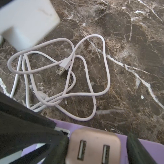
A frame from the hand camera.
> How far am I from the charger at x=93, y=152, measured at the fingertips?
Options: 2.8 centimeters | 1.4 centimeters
1.4 centimeters
